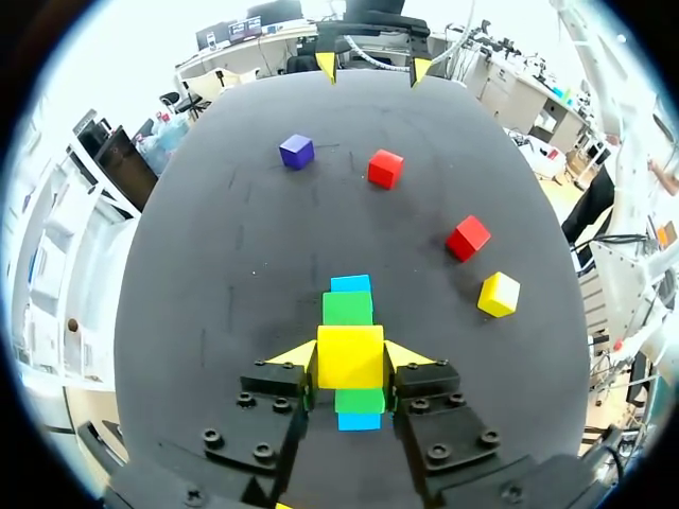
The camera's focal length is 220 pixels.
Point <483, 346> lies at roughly 7.1 inches from the camera.
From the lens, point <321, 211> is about 9.4 inches away.
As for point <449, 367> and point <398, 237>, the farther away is point <398, 237>.
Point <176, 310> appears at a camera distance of 7.4 inches.
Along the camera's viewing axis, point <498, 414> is 5.8 inches out.
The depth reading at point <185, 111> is 47.8 inches.
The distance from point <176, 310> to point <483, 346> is 12.8 inches.
